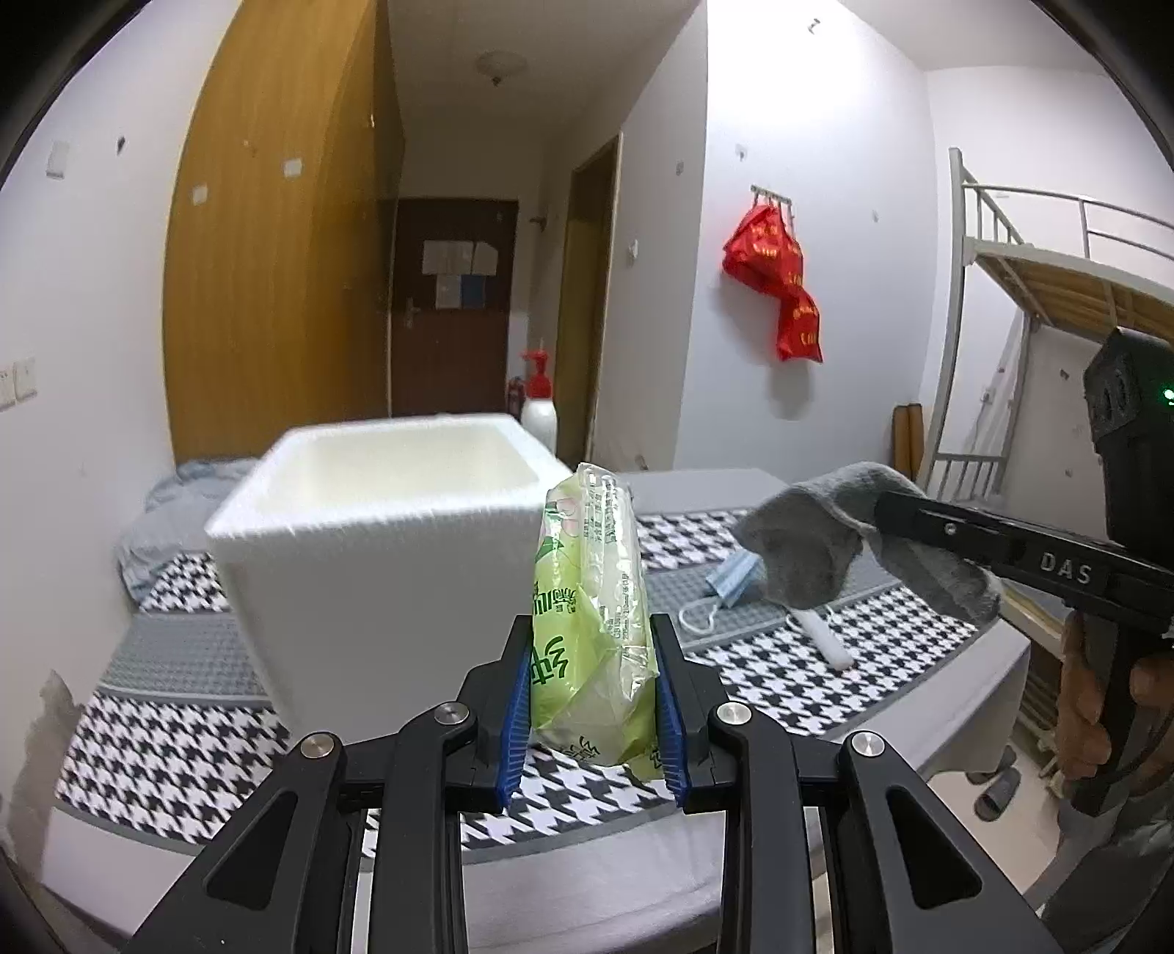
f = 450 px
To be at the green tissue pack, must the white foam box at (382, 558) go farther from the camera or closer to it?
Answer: closer
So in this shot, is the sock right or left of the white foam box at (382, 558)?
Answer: right
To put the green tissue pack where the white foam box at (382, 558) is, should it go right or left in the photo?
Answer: left
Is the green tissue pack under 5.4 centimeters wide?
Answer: yes
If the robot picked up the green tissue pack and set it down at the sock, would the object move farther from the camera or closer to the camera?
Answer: farther
